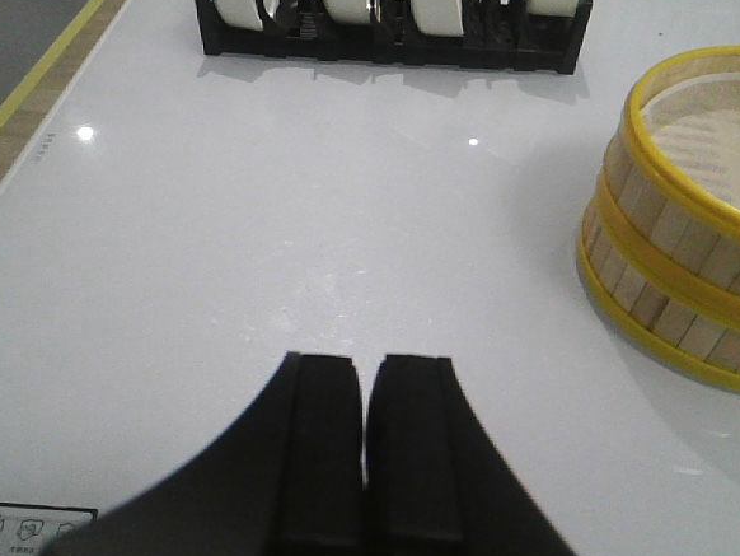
camera distance difference the spot at pixel (145, 345) vs the spot at pixel (304, 393): 32.5 cm.
camera range to the spot at pixel (452, 121): 60.6 cm.
distance from camera to the spot at pixel (509, 74): 66.2 cm.
true distance the spot at pixel (101, 476) to the spot at pixel (452, 121): 42.9 cm.
depth at the spot at pixel (101, 476): 36.7 cm.
closer one (the spot at pixel (332, 498), the spot at pixel (560, 397)): The spot at pixel (332, 498).
Distance (the spot at pixel (145, 345), the spot at pixel (332, 498)): 37.8 cm.
